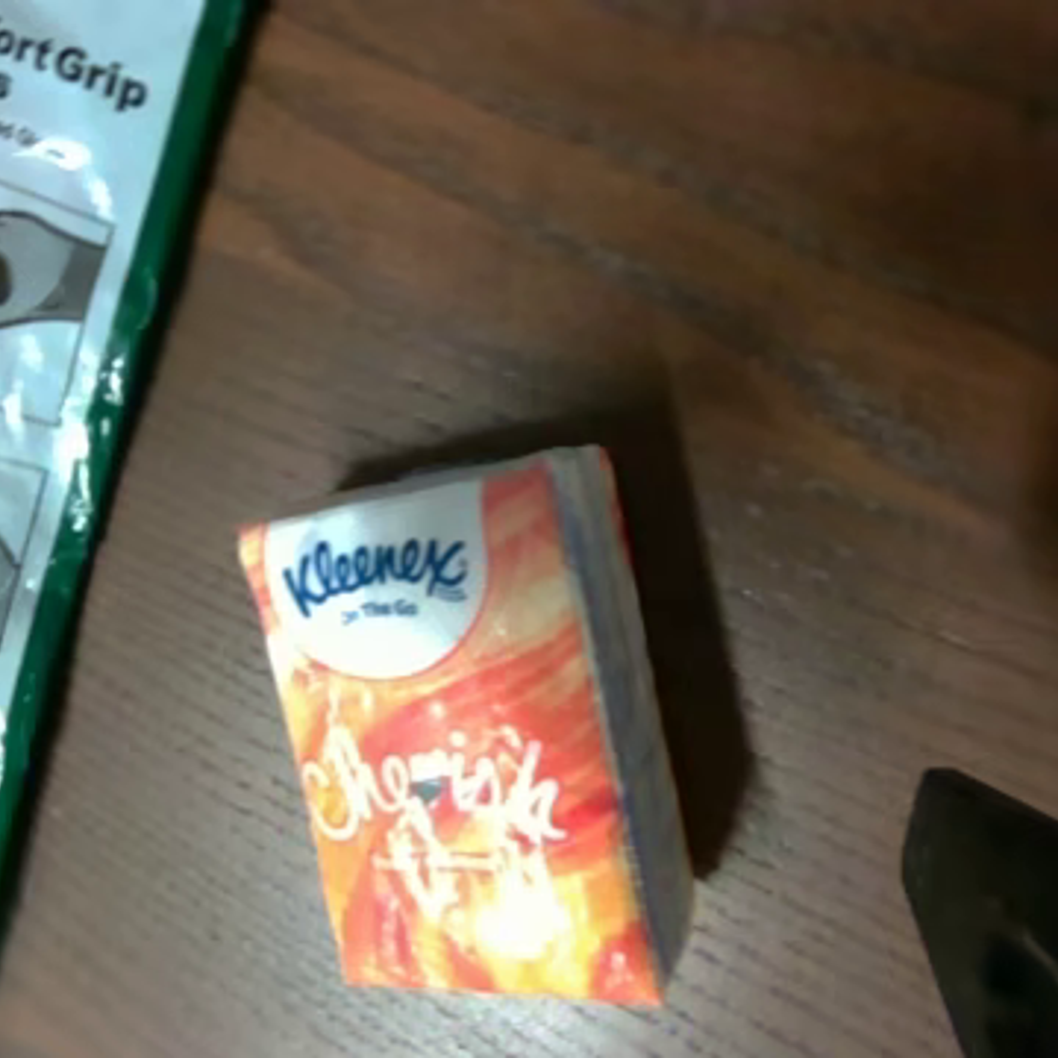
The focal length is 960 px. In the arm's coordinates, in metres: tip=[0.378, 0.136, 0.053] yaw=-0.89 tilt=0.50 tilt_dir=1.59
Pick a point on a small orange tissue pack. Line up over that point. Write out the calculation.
Small orange tissue pack: pixel (448, 603)
Spot straight below the gripper: (504, 761)
Error right in the picture ~ -0.008 m
Error up in the picture ~ 0.021 m
Picture right, in the arm's axes = (cos(yaw), sin(yaw)) = (cos(-0.89), sin(-0.89)) = (0.629, -0.777)
Picture up, in the arm's axes = (-sin(yaw), cos(yaw)) = (0.777, 0.629)
Move = error right * picture right + error up * picture up = -0.008 * (0.629, -0.777) + 0.021 * (0.777, 0.629) = (0.011, 0.019) m
Target = tip + move = (0.378, 0.136) + (0.011, 0.019) = (0.389, 0.155) m
Distance to move = sqrt(0.011**2 + 0.019**2) = 0.022 m
Lined up already (within 0.02 m)? 0.022 >= 0.02, so no
